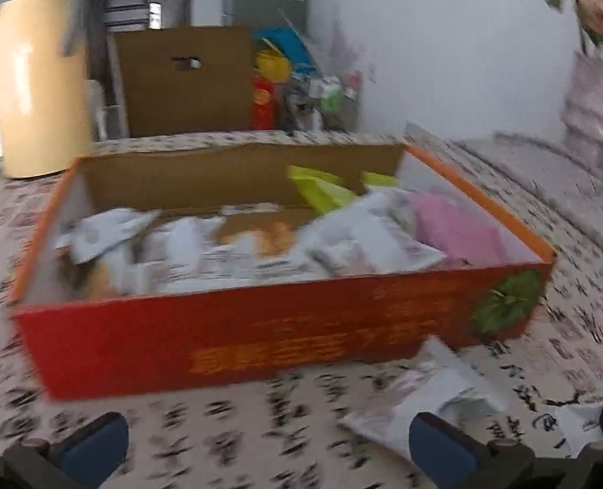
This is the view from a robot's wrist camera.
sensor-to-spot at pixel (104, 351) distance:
19.8 centimeters
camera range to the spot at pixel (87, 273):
27.8 centimeters
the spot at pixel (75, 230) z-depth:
27.2 centimeters
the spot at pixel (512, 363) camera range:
27.0 centimeters
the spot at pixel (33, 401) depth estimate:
20.6 centimeters
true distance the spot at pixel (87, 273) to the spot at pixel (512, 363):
29.9 centimeters
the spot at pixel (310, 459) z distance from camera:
19.8 centimeters
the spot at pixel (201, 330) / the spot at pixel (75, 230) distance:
13.4 centimeters
